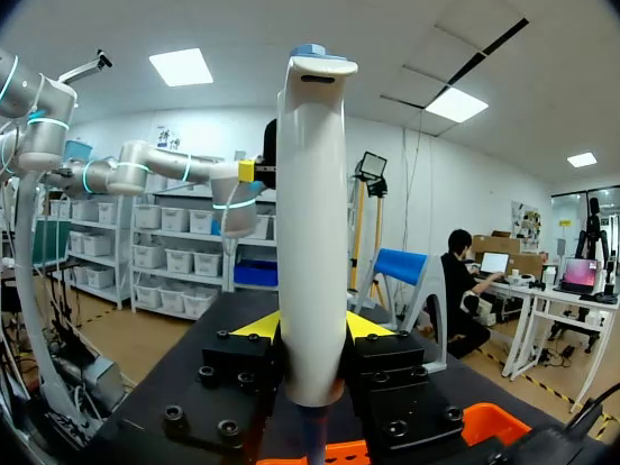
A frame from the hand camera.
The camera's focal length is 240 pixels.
As the crow flies, the spot at (142,361) to the pipette seen at (312,247) is 198 centimetres.
As the crow flies, the spot at (208,272) to the spot at (167,102) is 231 centimetres.
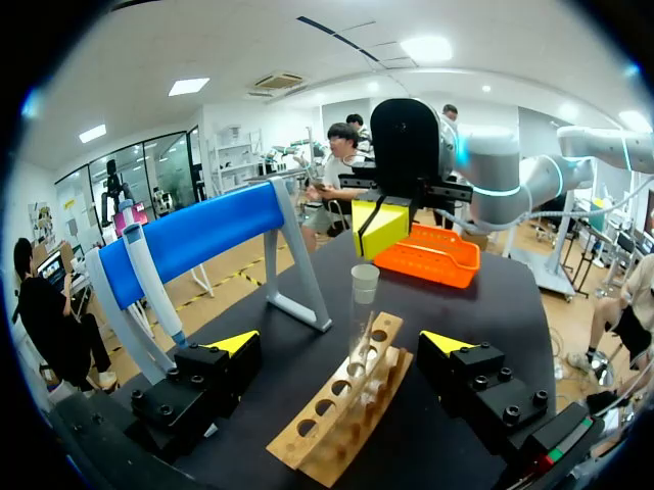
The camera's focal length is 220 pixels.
As the crow flies, the spot at (473,306) to the pipette seen at (154,277) is 55 centimetres.
As the crow flies, the spot at (191,156) to the spot at (358,106) is 463 centimetres.
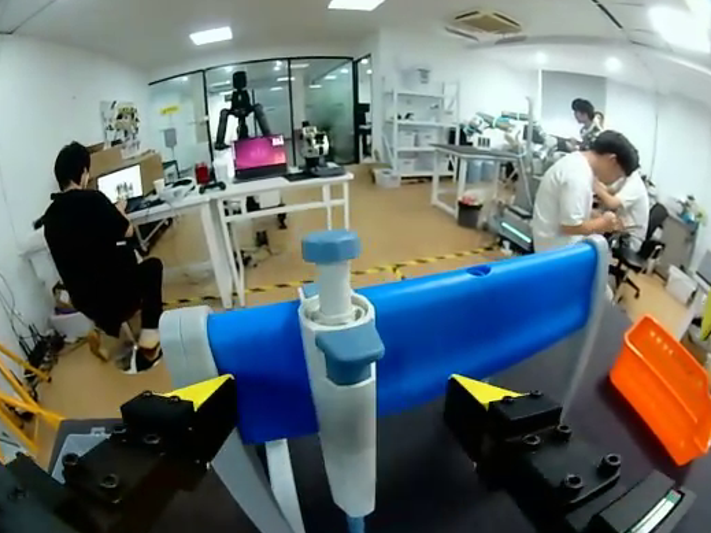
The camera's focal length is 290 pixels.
As the crow flies, the stand seen at (476,321) to the spot at (293,458) is 28 centimetres.
As the crow flies, the spot at (333,173) to the spot at (333,406) is 165 centimetres.
